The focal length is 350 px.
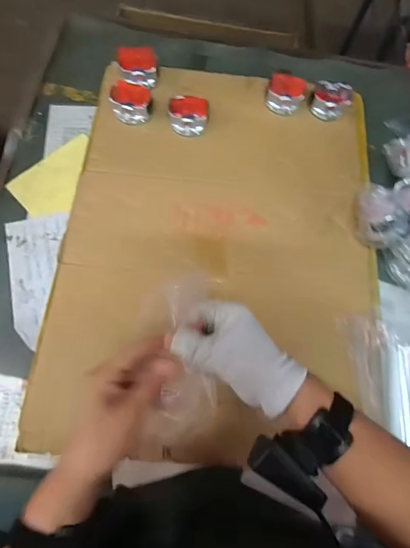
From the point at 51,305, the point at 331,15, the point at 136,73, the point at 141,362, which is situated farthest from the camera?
the point at 331,15

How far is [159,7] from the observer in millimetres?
1746

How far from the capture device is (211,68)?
682 millimetres

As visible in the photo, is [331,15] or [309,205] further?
[331,15]

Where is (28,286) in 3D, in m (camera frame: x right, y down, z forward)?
(-0.268, 0.016, 0.551)

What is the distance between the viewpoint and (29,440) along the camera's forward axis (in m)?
0.500

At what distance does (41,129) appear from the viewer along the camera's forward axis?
60.0 centimetres

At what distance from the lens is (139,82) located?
60.6 cm

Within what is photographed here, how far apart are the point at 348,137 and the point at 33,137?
56.5cm

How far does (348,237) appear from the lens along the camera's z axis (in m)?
0.560

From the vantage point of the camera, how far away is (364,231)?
536mm

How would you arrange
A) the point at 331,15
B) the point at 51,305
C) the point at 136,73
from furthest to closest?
1. the point at 331,15
2. the point at 136,73
3. the point at 51,305

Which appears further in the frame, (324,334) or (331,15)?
(331,15)

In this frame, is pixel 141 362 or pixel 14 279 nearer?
pixel 141 362

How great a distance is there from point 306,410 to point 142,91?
1.821ft

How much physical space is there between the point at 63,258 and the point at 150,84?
35.0 centimetres

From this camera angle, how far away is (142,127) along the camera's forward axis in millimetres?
619

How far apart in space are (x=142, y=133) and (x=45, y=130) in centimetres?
16.8

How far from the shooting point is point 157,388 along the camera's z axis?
0.353m

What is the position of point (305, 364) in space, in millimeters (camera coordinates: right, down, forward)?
(149, 129, 530)

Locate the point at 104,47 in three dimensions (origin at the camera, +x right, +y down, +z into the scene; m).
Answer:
(-0.195, -0.440, 0.635)

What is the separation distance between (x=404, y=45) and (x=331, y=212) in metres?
0.633

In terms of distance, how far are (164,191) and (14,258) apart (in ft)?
0.845
